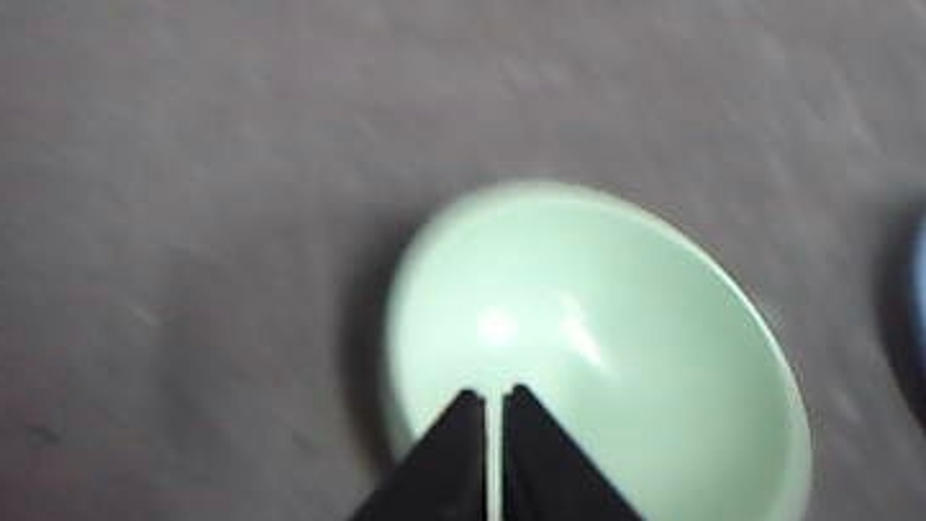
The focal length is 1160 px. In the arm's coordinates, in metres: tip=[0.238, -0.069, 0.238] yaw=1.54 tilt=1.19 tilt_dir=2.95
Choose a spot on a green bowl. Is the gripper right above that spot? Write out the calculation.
Green bowl: at (619, 363)
Where the gripper would land: below the picture
Offset right in the picture: about 0.123 m
Offset up in the picture: about 0.169 m
Picture right, in the arm's axes = (cos(yaw), sin(yaw)) = (cos(1.54), sin(1.54)) = (0.031, 1.000)
Picture up, in the arm's axes = (-sin(yaw), cos(yaw)) = (-1.000, 0.031)
Move = offset right * picture right + offset up * picture up = 0.123 * (0.031, 1.000) + 0.169 * (-1.000, 0.031) = (-0.165, 0.128) m
Target = tip + move = (0.238, -0.069) + (-0.165, 0.128) = (0.073, 0.059) m
Length of the move = sqrt((-0.165)^2 + 0.128^2) = 0.209 m
Lined up (within 0.02 m)? 0.209 >= 0.02, so no
